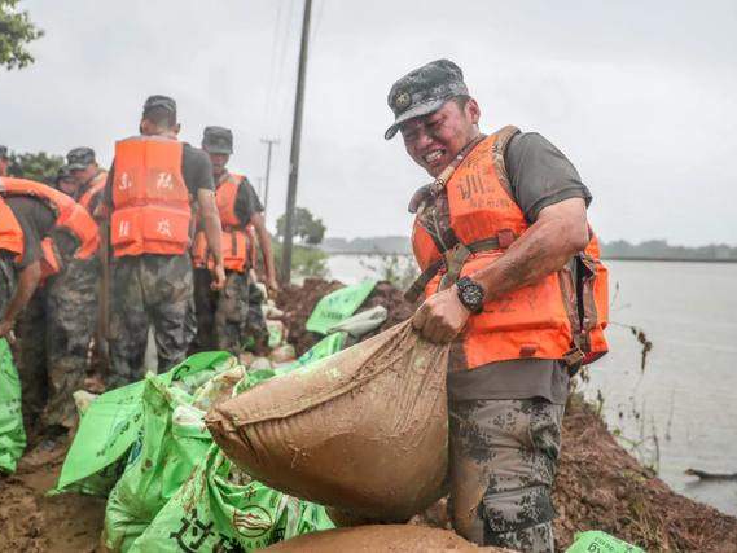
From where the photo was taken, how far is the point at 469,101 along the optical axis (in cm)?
191

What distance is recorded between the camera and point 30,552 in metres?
2.69

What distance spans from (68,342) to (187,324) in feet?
2.61

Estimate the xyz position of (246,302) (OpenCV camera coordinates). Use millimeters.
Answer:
(-1053, 224, 5463)

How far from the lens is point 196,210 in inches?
180

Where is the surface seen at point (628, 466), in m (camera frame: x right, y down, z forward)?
(1.58, 1.16, 3.81)

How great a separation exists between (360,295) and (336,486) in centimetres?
358

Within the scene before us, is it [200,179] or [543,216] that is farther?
[200,179]

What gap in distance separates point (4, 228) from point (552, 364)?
2794 mm

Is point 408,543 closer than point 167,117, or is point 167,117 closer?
point 408,543

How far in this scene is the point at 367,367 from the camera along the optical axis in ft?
4.97

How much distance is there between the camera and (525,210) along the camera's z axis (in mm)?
1643

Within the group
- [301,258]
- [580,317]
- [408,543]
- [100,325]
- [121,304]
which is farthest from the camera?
[301,258]

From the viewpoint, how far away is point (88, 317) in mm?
4299

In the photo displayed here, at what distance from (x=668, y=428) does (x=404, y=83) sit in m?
5.78

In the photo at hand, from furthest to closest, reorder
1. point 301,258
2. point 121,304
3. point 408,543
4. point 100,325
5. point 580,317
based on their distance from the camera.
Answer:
1. point 301,258
2. point 100,325
3. point 121,304
4. point 580,317
5. point 408,543

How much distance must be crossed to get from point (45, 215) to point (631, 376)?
25.6 feet

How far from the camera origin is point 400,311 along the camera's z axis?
193 inches

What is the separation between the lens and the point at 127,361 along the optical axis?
403 centimetres

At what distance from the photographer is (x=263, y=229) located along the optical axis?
18.4 feet

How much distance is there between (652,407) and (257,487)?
21.2 ft

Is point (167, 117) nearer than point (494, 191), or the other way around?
point (494, 191)

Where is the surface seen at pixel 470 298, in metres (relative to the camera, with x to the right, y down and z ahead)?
(0.26, 0.05, 1.57)
